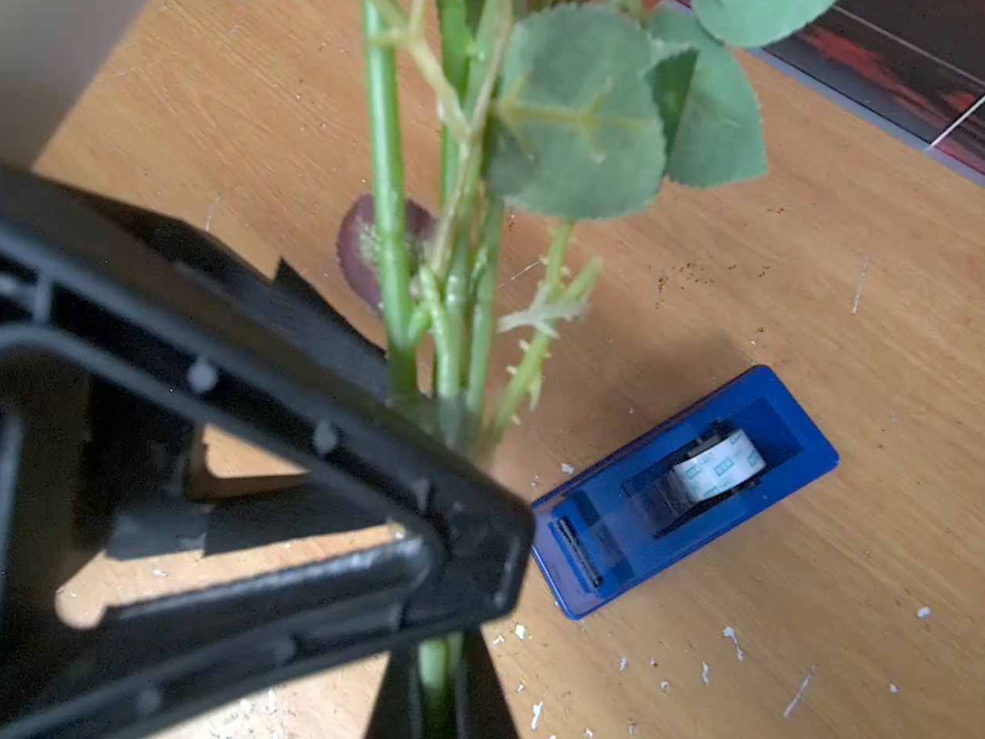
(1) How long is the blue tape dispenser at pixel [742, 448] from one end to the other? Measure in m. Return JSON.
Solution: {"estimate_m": 0.157}
